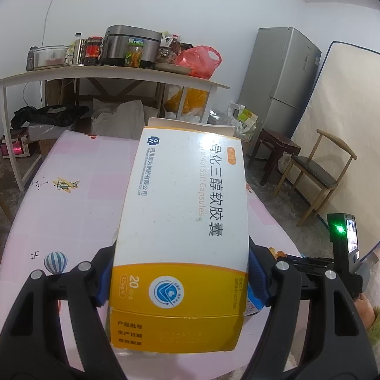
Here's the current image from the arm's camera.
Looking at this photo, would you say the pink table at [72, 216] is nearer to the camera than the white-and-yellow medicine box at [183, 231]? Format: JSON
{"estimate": false}
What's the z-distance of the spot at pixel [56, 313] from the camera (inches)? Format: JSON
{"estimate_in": 2.0}
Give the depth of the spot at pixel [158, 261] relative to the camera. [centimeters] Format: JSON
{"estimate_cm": 8.2}
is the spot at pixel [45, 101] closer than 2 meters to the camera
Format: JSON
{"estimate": true}
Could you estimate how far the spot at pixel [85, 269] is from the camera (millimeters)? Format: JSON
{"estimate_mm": 68}
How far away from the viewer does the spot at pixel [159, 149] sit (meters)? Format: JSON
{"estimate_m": 0.111}
